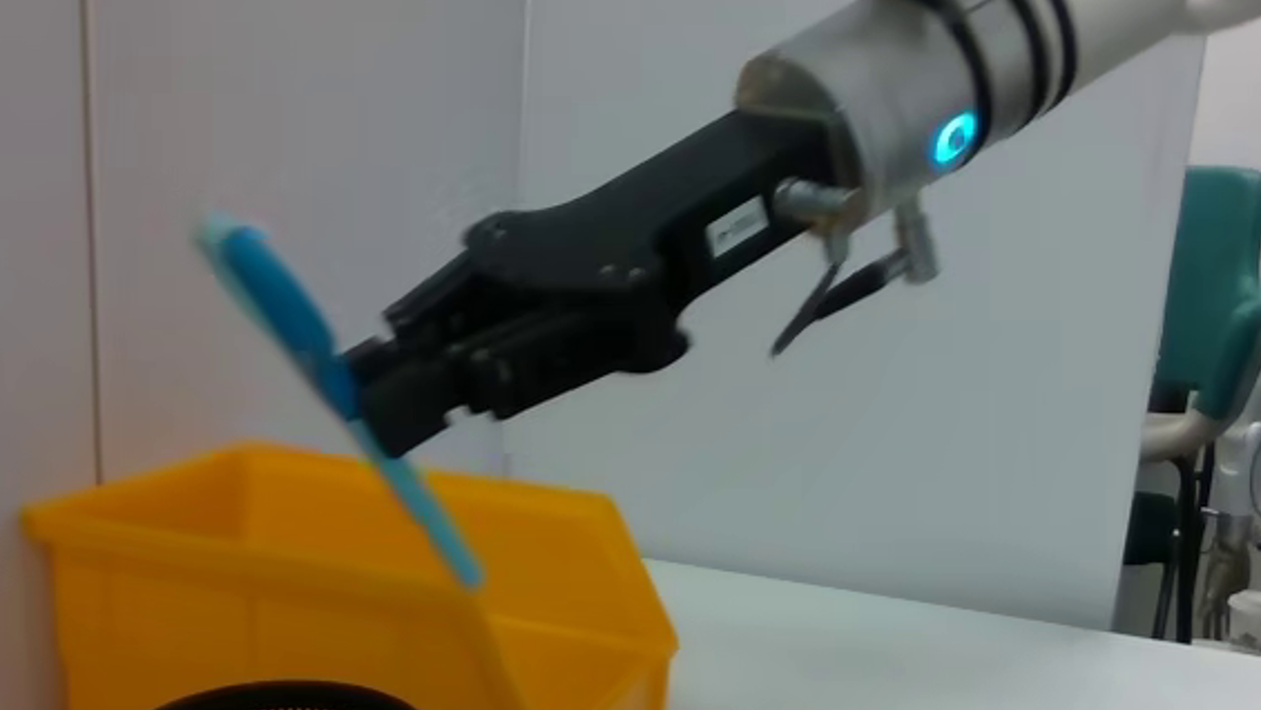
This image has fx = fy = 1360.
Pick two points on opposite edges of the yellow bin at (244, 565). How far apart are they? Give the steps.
Physical size ≈ 23.9 cm
Edges: (57, 620), (664, 709)
Apparent size = √((664 − 57)² + (709 − 620)²) = 613 px
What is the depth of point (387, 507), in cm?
60.2
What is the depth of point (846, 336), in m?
0.85
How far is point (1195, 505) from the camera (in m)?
2.21
